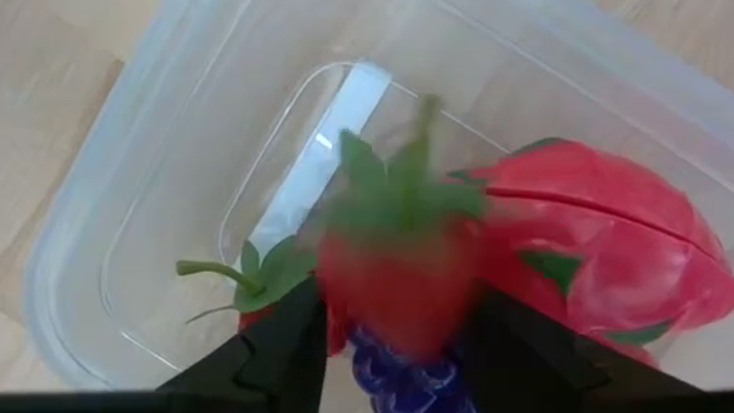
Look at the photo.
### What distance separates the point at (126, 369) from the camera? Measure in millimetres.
148 mm.

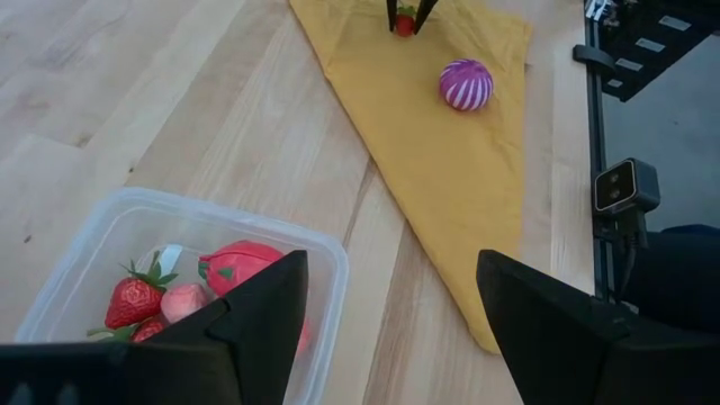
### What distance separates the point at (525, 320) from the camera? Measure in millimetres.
81 mm.

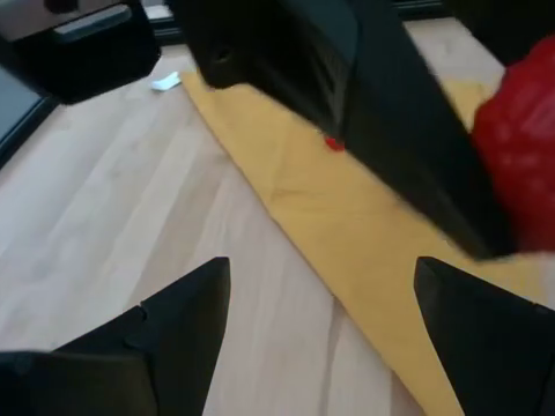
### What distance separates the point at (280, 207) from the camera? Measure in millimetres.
369 mm.

